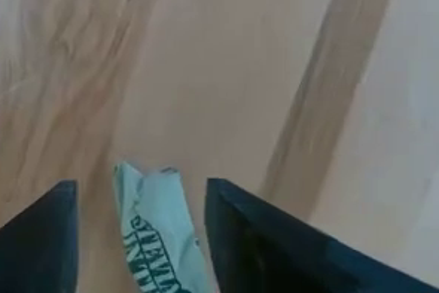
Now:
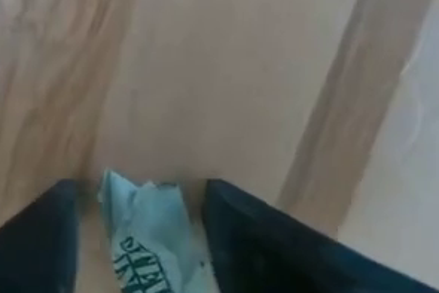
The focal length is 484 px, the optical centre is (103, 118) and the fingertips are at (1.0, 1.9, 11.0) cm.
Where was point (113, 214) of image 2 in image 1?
[125, 197]
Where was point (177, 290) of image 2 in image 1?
[175, 264]
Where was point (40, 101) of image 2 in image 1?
[68, 105]
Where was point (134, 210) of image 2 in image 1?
[142, 193]
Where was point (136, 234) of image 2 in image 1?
[143, 213]
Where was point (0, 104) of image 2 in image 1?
[36, 107]
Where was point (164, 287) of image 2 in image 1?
[165, 261]
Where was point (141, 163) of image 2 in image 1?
[147, 156]
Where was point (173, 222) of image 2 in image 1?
[173, 203]
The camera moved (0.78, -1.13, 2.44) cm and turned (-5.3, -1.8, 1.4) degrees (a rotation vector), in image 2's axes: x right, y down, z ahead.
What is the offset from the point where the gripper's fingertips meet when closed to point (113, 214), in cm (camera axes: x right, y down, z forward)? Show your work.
In image 1: (125, 197)
Lens distortion: small
Without the rotation = (125, 197) rotated by (5.3, 1.8, -1.4) degrees = (141, 151)
Shift in y = 151 - 214 = -63 px
Pixels from centre = 151 - 118 = 33 px
Depth = (focal length * move down - pixels from centre * move ahead) / shift = (484 * (-1.13) - 33 * 2.44) / (-63) = (-546.92 - 80.52) / (-63) = -627.44 / (-63) = 10.0 cm
Right of the camera = (x - centre x) * depth / focal length = (113 - 103) * 10.0 / 484 = 0.2 cm
Down from the camera = (y - centre y) * depth / focal length = (214 - 118) * 10.0 / 484 = 2.0 cm
From the fingertips = (right, down, depth) - fingertips = (0.2, 2.0, 10.0) - (1.0, 1.9, 11.0) = (-0.8, 0.1, -1.0) cm
Would closing now pinch that exact spot? yes
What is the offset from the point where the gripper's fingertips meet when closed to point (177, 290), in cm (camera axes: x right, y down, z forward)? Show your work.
In image 1: (175, 264)
Lens distortion: small
Without the rotation = (175, 264) rotated by (5.3, 1.8, -1.4) degrees = (192, 215)
Shift in y = 215 - 290 = -75 px
Pixels from centre = 215 - 118 = 97 px
Depth = (focal length * move down - pixels from centre * move ahead) / shift = (484 * (-1.13) - 97 * 2.44) / (-75) = (-546.92 - 236.68) / (-75) = -783.6 / (-75) = 10.4 cm
Right of the camera = (x - centre x) * depth / focal length = (177 - 103) * 10.4 / 484 = 1.6 cm
Down from the camera = (y - centre y) * depth / focal length = (290 - 118) * 10.4 / 484 = 3.7 cm
From the fingertips = (right, down, depth) - fingertips = (1.6, 3.7, 10.4) - (1.0, 1.9, 11.0) = (0.6, 1.8, -0.6) cm
Would closing now pinch that exact spot? maybe
